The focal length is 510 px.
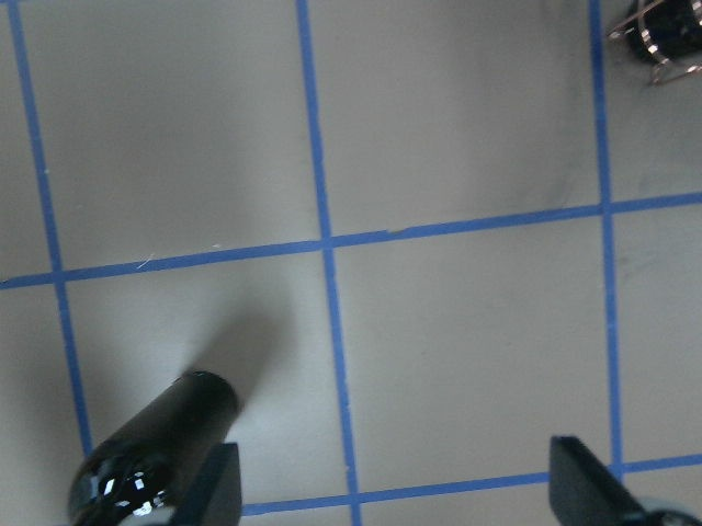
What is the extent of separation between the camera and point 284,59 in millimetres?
427

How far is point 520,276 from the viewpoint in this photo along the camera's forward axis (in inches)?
17.57

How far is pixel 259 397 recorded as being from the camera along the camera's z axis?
18.12 inches

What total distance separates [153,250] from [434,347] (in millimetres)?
264

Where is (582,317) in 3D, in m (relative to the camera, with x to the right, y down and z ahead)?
(0.200, 0.051, 0.450)

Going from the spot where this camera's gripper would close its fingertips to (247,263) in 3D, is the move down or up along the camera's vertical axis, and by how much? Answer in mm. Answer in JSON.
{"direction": "up", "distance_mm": 57}

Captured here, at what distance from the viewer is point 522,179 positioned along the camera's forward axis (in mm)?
437

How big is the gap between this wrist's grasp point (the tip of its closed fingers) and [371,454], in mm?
328

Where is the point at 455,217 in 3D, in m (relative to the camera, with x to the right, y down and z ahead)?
(0.085, -0.037, 0.441)

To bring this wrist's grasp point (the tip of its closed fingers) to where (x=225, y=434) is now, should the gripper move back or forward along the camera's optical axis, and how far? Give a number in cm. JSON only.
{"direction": "forward", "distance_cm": 25.8}

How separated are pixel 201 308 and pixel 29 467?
8.90 inches

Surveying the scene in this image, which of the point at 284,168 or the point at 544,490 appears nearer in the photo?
the point at 284,168

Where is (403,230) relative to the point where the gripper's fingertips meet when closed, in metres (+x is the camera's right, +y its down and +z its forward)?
(0.029, -0.085, 0.283)

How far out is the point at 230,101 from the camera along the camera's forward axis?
431 millimetres

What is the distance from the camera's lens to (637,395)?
45.8 centimetres

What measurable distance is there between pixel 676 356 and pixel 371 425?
281mm

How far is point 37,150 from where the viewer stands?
437 millimetres

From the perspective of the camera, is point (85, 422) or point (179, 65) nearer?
point (179, 65)

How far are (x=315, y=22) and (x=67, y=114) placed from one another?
22.6 cm

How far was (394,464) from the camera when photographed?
466 mm

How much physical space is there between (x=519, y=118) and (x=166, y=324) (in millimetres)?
357

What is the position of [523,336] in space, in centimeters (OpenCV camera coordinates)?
(14.8, 6.9, 45.2)

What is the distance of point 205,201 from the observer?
441mm

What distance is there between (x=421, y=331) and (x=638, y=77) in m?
0.284
